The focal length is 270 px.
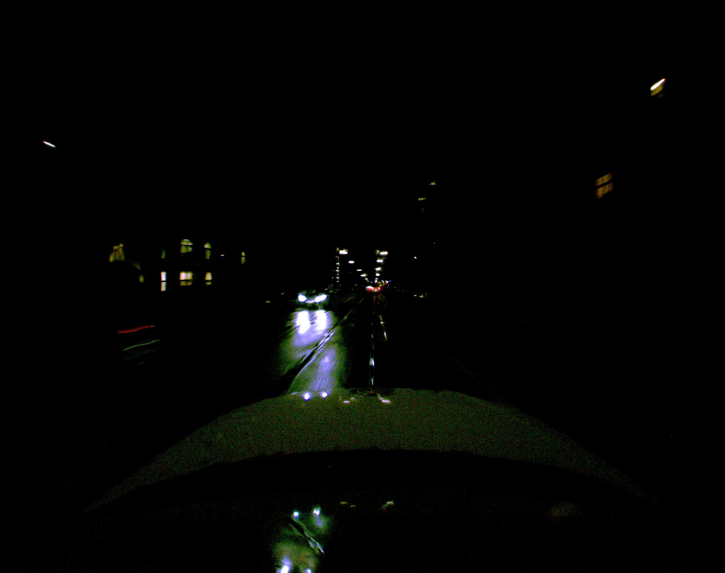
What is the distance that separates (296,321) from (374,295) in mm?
47521

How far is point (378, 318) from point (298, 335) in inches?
192

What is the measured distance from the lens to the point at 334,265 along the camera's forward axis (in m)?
60.6

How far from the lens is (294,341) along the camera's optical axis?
24.4 ft

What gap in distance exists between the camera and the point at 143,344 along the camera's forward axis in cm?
500

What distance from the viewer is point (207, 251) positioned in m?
32.2

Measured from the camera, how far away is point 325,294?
21.5m

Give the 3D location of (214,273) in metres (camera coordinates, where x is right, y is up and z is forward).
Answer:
(-18.66, 1.40, 33.07)

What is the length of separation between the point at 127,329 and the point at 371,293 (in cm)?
5517

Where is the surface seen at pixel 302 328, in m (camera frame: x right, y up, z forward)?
(-2.38, -1.57, 9.93)

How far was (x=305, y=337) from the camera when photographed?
26.5 feet

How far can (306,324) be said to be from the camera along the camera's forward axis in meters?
11.1

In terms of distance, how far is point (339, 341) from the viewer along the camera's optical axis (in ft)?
25.1

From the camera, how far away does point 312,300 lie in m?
21.0

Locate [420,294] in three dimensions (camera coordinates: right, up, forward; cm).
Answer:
(576, -107, 2963)
